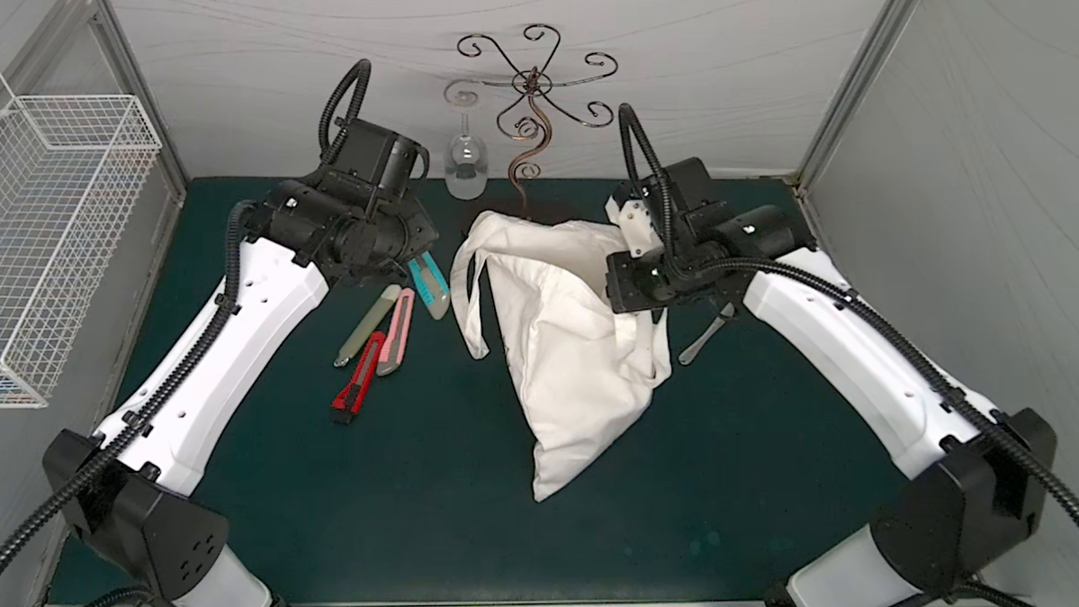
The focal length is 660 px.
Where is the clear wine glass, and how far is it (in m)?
(463, 161), 0.970 m
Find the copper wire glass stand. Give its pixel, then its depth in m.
(523, 116), 0.855 m
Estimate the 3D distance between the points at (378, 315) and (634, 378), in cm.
41.4
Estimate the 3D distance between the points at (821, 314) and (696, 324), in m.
0.532
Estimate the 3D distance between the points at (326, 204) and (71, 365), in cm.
33.1
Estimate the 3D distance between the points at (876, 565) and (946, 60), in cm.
73.1
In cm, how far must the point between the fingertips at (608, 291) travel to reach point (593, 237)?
7.1
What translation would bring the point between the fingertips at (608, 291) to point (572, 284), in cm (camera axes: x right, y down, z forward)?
-5.5, -1.3, -6.0
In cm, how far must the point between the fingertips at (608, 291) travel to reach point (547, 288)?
10.5
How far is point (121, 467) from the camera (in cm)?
42.0
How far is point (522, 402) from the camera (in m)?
0.802
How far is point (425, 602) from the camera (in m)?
0.794
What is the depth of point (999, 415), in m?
0.451
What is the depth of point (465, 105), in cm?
87.3
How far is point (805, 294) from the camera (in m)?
0.520
